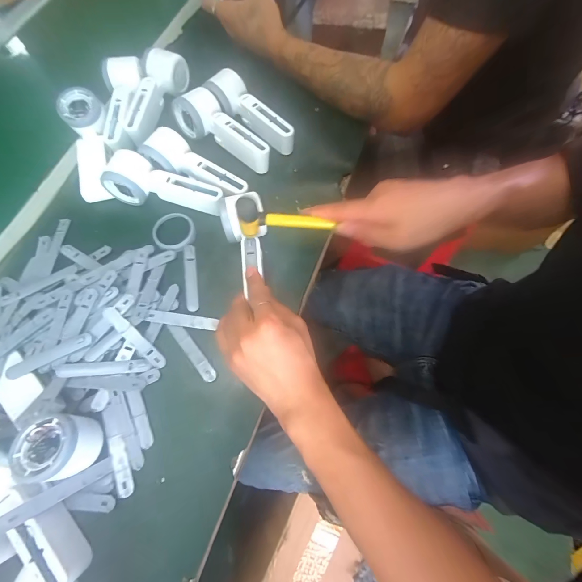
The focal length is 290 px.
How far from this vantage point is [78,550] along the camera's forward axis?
0.893ft

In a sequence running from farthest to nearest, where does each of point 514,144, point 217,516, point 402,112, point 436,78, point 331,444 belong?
point 514,144, point 402,112, point 436,78, point 217,516, point 331,444

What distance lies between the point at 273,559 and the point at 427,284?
52.2 centimetres

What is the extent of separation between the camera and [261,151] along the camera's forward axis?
0.401m

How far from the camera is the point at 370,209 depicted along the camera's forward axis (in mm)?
297

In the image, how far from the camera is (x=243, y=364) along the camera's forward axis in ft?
0.906

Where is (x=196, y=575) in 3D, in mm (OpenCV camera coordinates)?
(-93, 279, 282)

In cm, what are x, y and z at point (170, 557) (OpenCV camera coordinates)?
(-12.1, 26.6, 28.7)

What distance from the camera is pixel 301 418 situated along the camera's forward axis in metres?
0.271

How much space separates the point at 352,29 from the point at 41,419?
0.714 meters

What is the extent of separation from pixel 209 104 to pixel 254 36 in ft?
0.547

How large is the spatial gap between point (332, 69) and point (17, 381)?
1.878 ft

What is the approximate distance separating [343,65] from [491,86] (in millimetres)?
251

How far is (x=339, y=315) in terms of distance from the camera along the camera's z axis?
0.619m

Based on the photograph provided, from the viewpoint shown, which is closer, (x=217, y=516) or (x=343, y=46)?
(x=217, y=516)

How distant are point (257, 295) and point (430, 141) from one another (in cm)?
48.9

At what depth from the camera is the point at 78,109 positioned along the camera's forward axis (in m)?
0.418

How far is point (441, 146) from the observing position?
54.9 cm

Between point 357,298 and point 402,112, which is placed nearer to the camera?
point 402,112

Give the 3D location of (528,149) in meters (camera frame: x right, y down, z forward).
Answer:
(0.435, -0.260, 0.525)

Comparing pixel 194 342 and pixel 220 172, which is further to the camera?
pixel 220 172

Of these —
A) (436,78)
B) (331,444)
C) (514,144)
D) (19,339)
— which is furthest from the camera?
(514,144)

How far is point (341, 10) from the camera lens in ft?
1.647
